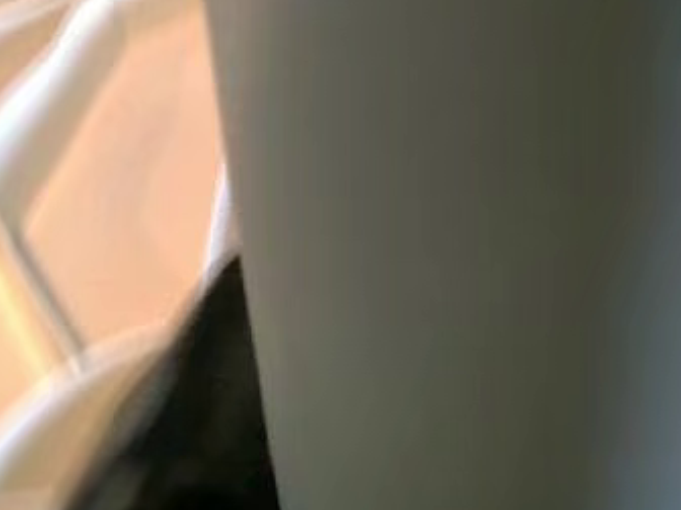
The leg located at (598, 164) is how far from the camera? ~4.7 centimetres
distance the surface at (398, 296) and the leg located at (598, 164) ~1.6 centimetres
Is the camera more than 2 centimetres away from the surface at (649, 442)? yes
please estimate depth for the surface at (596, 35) ~4.4 centimetres
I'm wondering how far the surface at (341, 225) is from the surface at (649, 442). ~2.6 centimetres
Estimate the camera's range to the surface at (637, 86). ~4.5 centimetres
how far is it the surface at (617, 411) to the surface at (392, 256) ~1.9 centimetres
